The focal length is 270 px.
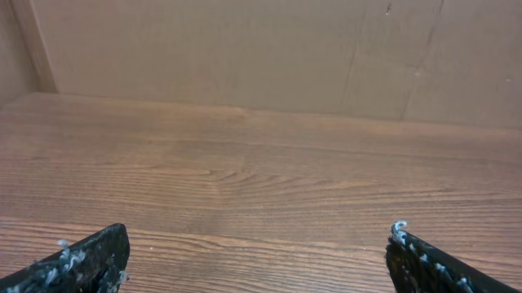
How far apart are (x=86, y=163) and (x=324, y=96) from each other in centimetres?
47.8

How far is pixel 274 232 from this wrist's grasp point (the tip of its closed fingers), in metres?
0.225

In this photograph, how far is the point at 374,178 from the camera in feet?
1.364

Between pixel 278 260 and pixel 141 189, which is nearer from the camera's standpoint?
pixel 278 260

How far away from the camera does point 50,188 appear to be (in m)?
0.346

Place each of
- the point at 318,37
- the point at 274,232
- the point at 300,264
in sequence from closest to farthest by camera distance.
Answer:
the point at 300,264, the point at 274,232, the point at 318,37

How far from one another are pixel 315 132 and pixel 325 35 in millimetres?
202

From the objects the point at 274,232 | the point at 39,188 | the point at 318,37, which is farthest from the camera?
the point at 318,37

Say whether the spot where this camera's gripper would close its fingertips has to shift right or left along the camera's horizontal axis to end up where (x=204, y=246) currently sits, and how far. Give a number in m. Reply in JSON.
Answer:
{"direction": "left", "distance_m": 0.061}

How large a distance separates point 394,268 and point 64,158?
473mm

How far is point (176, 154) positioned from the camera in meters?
0.435

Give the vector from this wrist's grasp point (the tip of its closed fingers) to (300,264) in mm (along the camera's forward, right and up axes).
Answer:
(179, 41, -89)

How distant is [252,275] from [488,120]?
674mm

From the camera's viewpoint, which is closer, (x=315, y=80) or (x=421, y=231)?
(x=421, y=231)

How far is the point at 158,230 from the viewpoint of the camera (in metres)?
0.300

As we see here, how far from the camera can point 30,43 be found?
58.0 centimetres

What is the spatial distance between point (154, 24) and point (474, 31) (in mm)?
648

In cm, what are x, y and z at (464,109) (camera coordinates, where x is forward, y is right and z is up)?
(60.4, 46.7, 8.6)

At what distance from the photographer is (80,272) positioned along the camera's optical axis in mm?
70

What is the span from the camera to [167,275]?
0.255 metres

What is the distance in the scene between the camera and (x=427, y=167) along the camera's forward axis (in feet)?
1.480

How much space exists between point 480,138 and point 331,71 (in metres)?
0.347

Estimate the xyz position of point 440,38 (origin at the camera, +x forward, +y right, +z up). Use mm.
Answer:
(534, 363, 221)

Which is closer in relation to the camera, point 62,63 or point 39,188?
point 39,188

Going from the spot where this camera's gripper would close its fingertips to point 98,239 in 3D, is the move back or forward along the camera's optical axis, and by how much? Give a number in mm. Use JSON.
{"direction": "back", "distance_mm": 17}

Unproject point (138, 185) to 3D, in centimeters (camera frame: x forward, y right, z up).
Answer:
(36.5, -17.1, -5.3)

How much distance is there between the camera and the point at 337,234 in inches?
12.28
